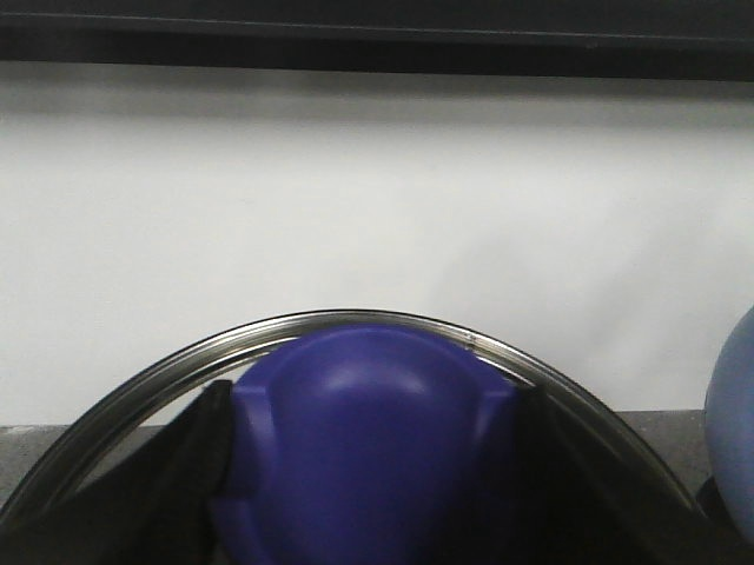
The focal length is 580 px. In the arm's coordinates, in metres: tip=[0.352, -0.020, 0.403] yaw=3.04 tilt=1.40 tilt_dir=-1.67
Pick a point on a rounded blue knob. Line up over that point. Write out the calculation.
Rounded blue knob: pixel (371, 452)
Going straight down, the gripper lands at: (375, 424)
Error right in the picture: about -0.001 m
Error up in the picture: about -0.004 m
Picture right, in the arm's axes = (cos(yaw), sin(yaw)) = (cos(3.04), sin(3.04)) = (-0.995, 0.101)
Picture up, in the arm's axes = (-sin(yaw), cos(yaw)) = (-0.101, -0.995)
Move = error right * picture right + error up * picture up = -0.001 * (-0.995, 0.101) + (-0.004) * (-0.101, -0.995) = (0.001, 0.004) m
New position = tip + move = (0.352, -0.020) + (0.001, 0.004) = (0.353, -0.016) m
Length of the move = sqrt(0.001^2 + 0.004^2) = 0.004 m
Lined up before moving (within 0.02 m)? 0.004 < 0.02, so yes
